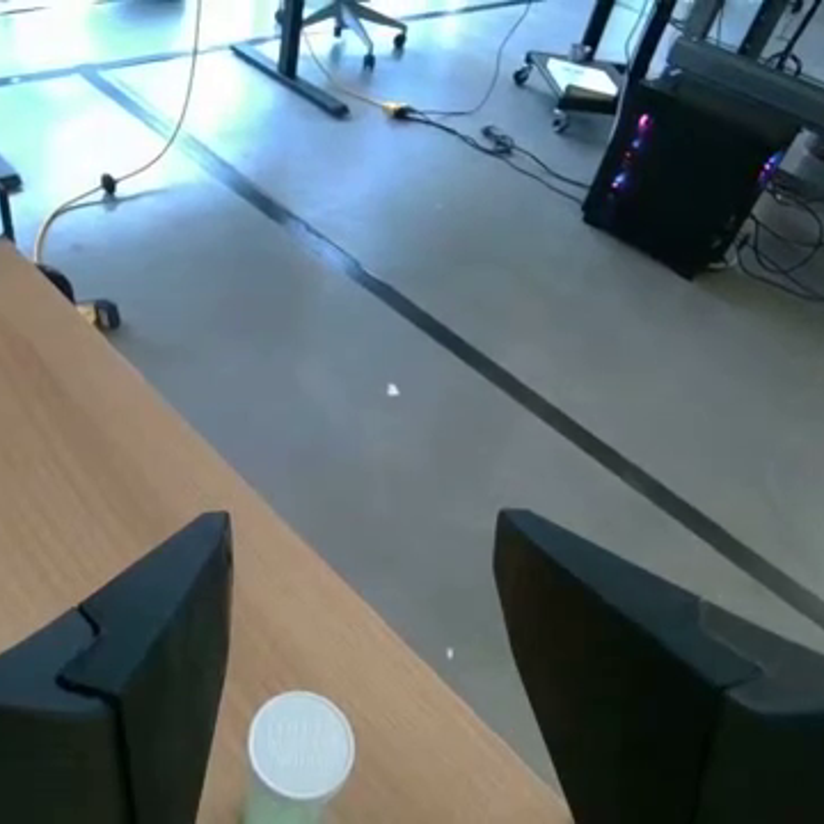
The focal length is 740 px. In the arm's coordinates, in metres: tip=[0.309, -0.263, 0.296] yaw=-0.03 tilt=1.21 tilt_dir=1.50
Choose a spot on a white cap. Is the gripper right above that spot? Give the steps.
White cap: pixel (303, 745)
Where the gripper would land: (300, 794)
Offset right in the image ≈ 0.001 m
Offset up in the image ≈ 0.011 m
Image right, in the arm's axes = (cos(yaw), sin(yaw)) = (cos(-0.03), sin(-0.03)) = (1.000, -0.030)
Image up, in the arm's axes = (-sin(yaw), cos(yaw)) = (0.030, 1.000)
Move = offset right × image right + offset up × image up = 0.001 × (1.000, -0.030) + 0.011 × (0.030, 1.000) = (0.001, 0.011) m
Target = tip + move = (0.309, -0.263) + (0.001, 0.011) = (0.310, -0.252) m
Distance to move = √(0.001² + 0.011²) = 0.011 m
Lined up (within 0.02 m)? 0.011 < 0.02, so yes
